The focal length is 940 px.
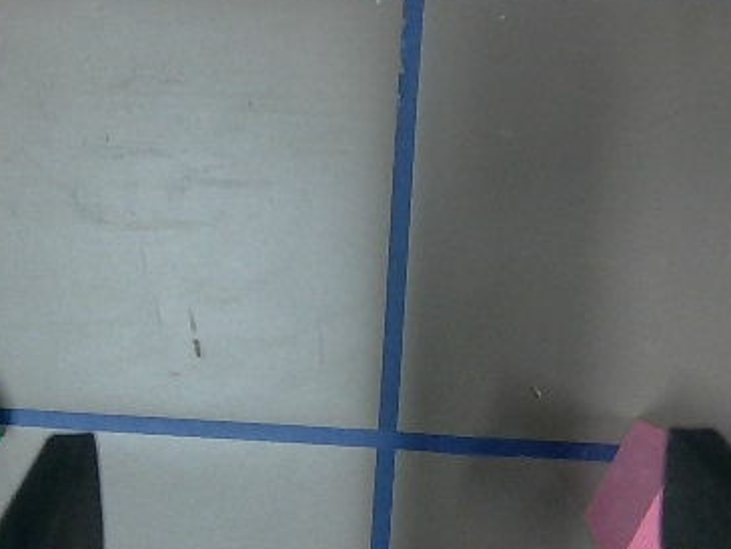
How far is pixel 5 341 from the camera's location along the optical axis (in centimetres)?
48.9

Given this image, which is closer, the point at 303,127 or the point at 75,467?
the point at 75,467

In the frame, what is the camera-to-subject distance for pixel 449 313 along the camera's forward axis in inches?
18.99

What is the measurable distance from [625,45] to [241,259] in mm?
216

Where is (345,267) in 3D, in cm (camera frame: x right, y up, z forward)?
(-1.0, 0.4, 47.8)

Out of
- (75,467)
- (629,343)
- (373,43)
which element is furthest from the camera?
(629,343)

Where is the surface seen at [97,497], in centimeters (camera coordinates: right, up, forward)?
(-4.1, -3.4, 14.4)

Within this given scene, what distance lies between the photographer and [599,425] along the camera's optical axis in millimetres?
493

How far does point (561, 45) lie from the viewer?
1.485ft

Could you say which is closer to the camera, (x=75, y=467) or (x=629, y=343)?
(x=75, y=467)

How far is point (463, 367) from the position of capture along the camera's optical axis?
48.8cm

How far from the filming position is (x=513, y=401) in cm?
49.2

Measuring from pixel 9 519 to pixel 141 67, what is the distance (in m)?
0.372

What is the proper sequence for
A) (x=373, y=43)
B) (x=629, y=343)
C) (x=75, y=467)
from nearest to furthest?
(x=75, y=467) < (x=373, y=43) < (x=629, y=343)

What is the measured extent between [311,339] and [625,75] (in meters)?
0.203

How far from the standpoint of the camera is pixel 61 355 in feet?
1.608

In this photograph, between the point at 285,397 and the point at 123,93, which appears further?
the point at 285,397

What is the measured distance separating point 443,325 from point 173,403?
148 millimetres

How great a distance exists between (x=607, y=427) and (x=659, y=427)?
0.026 meters

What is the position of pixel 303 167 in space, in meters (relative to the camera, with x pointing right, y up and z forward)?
(-0.031, 0.054, 0.467)

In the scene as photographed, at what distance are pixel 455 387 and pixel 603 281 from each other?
92 millimetres

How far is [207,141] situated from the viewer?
0.465 m

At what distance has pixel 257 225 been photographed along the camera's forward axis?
0.474m
